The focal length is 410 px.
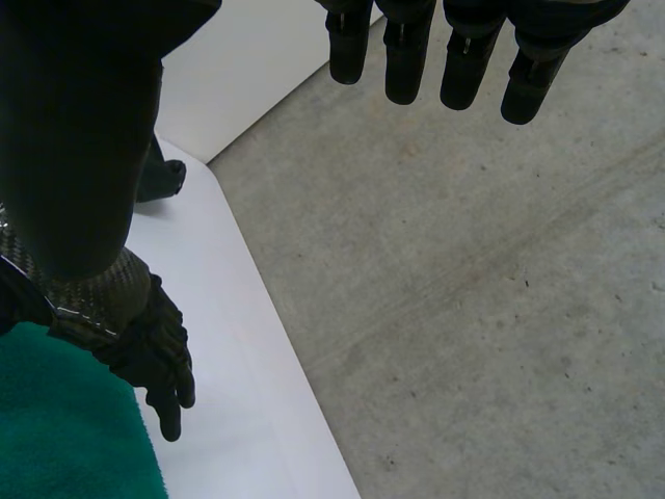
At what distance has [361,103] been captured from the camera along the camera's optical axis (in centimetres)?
79.7

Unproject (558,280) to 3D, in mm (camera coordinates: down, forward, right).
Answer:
(52, 617, 348)

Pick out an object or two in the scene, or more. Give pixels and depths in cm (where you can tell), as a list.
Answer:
- grey floor [468,313]: 66.3 cm
- green towel [62,438]

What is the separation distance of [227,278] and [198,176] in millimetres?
253

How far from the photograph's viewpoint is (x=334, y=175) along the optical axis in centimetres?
80.1

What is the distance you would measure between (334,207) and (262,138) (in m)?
0.241

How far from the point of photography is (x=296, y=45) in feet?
2.564

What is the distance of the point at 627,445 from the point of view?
553 mm

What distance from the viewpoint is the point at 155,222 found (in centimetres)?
59.4

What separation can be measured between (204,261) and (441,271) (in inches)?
15.29

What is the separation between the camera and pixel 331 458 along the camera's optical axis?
61.8cm

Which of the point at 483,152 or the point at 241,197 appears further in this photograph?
the point at 241,197

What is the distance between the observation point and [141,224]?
0.568 metres

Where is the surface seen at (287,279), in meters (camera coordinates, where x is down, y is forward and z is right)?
(0.065, 0.811, -0.082)

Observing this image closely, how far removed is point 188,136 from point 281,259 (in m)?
0.323

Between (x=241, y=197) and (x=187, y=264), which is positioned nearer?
(x=187, y=264)

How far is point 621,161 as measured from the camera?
1.983ft

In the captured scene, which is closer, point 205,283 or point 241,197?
point 205,283
